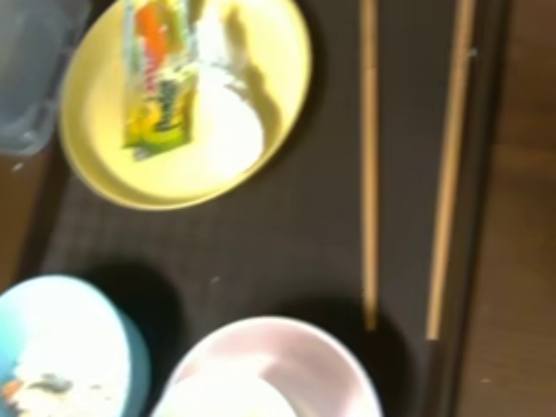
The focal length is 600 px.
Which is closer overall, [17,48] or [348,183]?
[348,183]

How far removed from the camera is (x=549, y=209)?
33.3cm

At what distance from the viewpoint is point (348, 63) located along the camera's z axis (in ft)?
1.299

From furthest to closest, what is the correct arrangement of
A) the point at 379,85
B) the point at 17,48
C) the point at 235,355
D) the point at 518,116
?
the point at 17,48 → the point at 379,85 → the point at 518,116 → the point at 235,355

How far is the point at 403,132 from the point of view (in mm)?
370

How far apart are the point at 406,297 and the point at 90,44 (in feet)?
0.957

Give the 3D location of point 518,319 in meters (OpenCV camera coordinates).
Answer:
(0.132, 0.061, 0.321)

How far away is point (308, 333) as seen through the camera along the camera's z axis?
0.306 metres

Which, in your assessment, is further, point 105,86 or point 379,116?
point 105,86

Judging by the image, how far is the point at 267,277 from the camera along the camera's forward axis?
0.368 meters

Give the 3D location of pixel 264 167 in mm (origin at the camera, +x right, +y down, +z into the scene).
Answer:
(-9, -27, 391)

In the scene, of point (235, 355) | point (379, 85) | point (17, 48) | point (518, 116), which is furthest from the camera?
point (17, 48)

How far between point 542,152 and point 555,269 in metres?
0.069

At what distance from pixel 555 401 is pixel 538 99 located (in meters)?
0.173

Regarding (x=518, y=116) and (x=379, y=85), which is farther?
(x=379, y=85)

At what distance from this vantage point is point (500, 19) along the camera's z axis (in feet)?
1.230

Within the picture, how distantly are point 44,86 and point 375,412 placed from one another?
1.141 feet

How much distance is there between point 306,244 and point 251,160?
66 millimetres

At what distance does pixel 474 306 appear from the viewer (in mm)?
329

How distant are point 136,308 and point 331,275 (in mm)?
132

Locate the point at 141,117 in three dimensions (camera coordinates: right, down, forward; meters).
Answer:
(-0.095, -0.063, 0.420)

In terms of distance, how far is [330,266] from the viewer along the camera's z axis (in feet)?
1.177

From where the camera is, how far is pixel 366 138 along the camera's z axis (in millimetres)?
374
